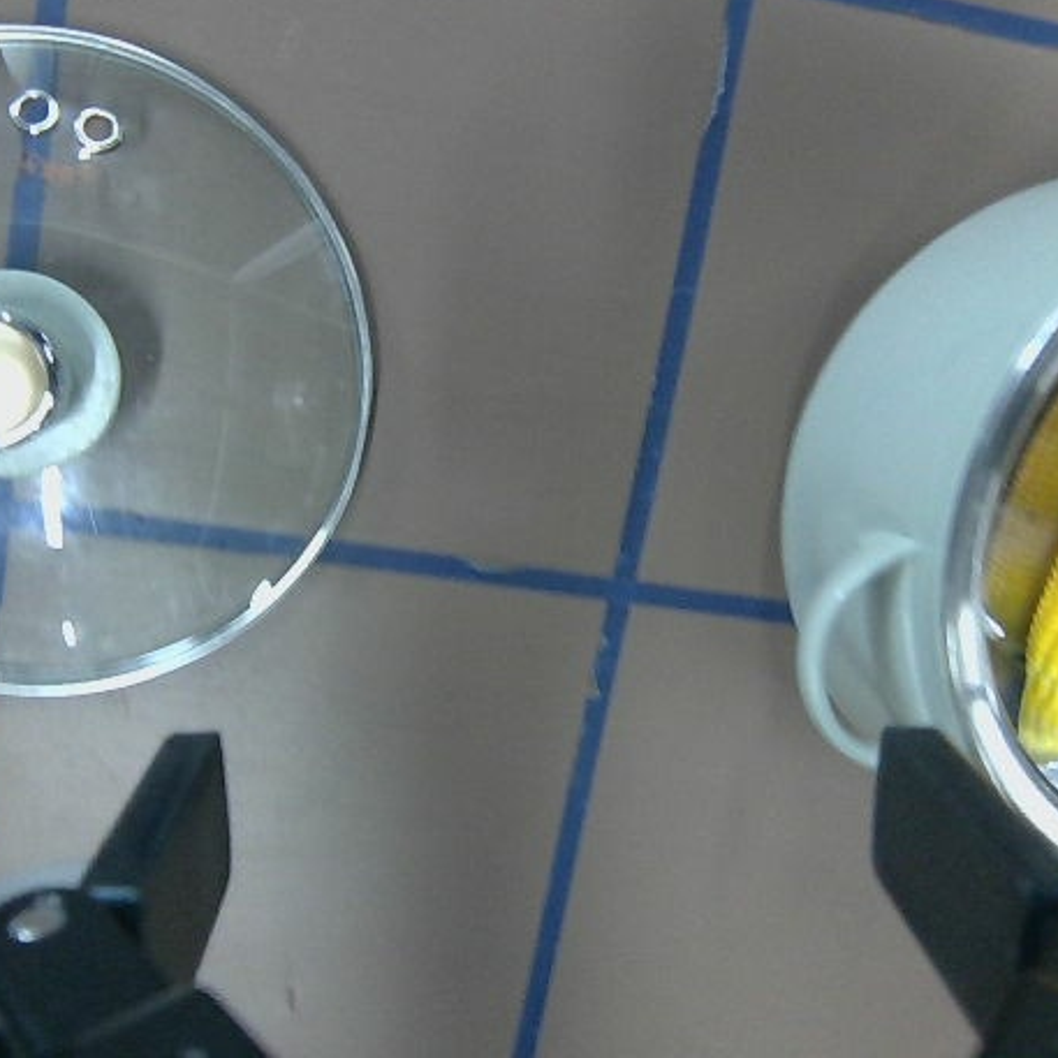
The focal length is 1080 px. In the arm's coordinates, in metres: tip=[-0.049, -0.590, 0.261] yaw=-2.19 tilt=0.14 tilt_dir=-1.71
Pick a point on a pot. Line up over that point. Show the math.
Pot: pixel (892, 480)
Going straight down, the gripper lands at: (430, 506)
Gap right in the image ≈ 0.127 m
Gap up in the image ≈ 0.020 m
Image right, in the arm's axes = (cos(yaw), sin(yaw)) = (cos(-2.19), sin(-2.19)) = (-0.580, -0.814)
Image up, in the arm's axes = (-sin(yaw), cos(yaw)) = (0.814, -0.580)
Move = gap right * image right + gap up * image up = 0.127 * (-0.580, -0.814) + 0.020 * (0.814, -0.580) = (-0.057, -0.115) m
New position = tip + move = (-0.049, -0.590) + (-0.057, -0.115) = (-0.106, -0.705) m
Length of the move = sqrt((-0.057)^2 + (-0.115)^2) = 0.128 m
Already lined up (within 0.02 m)? 0.128 >= 0.02, so no
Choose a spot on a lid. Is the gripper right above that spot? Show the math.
Lid: pixel (174, 410)
Going straight down, the gripper lands at: (430, 506)
Gap right in the image ≈ -0.094 m
Gap up in the image ≈ 0.039 m
Image right, in the arm's axes = (cos(yaw), sin(yaw)) = (cos(-2.19), sin(-2.19)) = (-0.580, -0.814)
Image up, in the arm's axes = (-sin(yaw), cos(yaw)) = (0.814, -0.580)
Move = gap right * image right + gap up * image up = -0.094 * (-0.580, -0.814) + 0.039 * (0.814, -0.580) = (0.086, 0.054) m
New position = tip + move = (-0.049, -0.590) + (0.086, 0.054) = (0.037, -0.536) m
Length of the move = sqrt(0.086^2 + 0.054^2) = 0.102 m
Lined up (within 0.02 m)? 0.102 >= 0.02, so no
